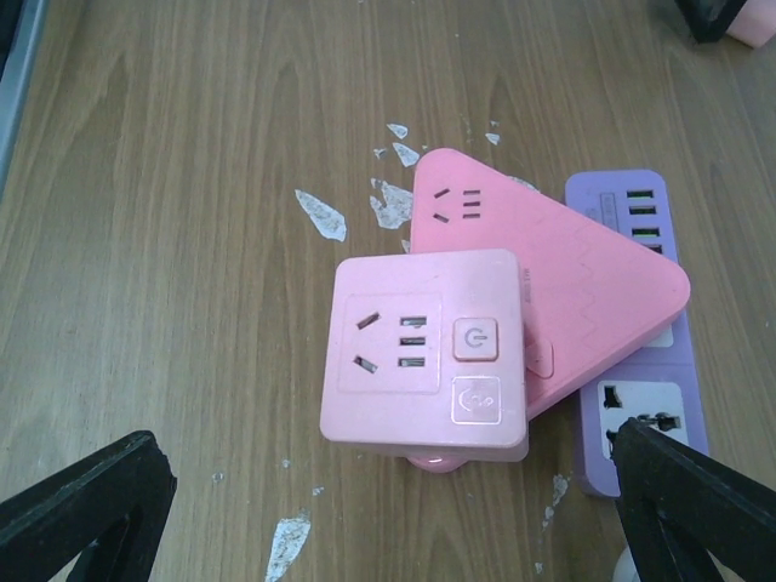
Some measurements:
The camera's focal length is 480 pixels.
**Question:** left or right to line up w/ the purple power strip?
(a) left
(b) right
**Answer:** (b) right

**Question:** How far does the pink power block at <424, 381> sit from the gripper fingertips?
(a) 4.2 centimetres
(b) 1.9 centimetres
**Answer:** (a) 4.2 centimetres

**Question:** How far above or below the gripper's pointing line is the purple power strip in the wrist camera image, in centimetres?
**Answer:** 0.8 centimetres up

